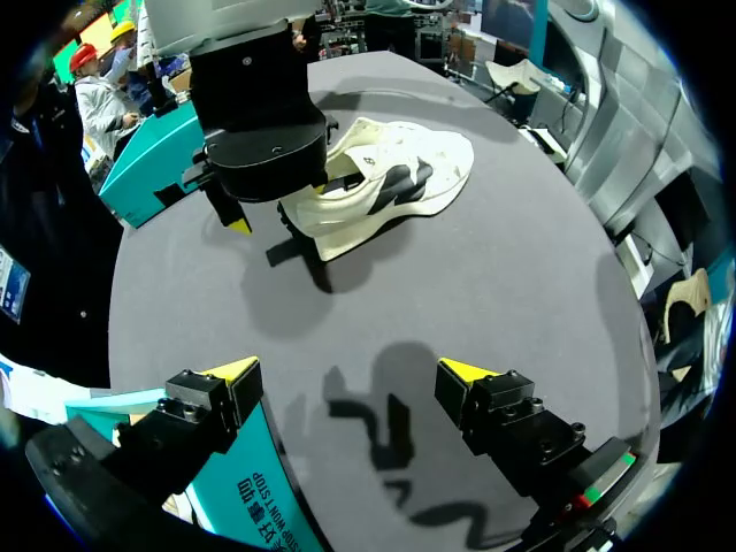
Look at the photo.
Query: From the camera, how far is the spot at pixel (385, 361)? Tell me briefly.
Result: The depth is 241 millimetres.
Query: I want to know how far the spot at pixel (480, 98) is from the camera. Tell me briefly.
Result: Roughly 1751 millimetres.
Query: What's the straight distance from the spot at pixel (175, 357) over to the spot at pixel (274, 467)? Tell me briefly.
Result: Around 201 millimetres.
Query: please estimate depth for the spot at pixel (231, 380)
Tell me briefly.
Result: Its depth is about 75 millimetres.
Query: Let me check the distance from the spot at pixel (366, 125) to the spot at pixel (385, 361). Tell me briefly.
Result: About 259 millimetres apart.
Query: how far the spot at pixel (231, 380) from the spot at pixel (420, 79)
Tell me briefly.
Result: They're about 777 millimetres apart.
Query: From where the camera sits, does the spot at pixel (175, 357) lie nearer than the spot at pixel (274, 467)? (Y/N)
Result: N
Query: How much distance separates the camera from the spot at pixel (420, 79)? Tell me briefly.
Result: Its depth is about 516 millimetres.
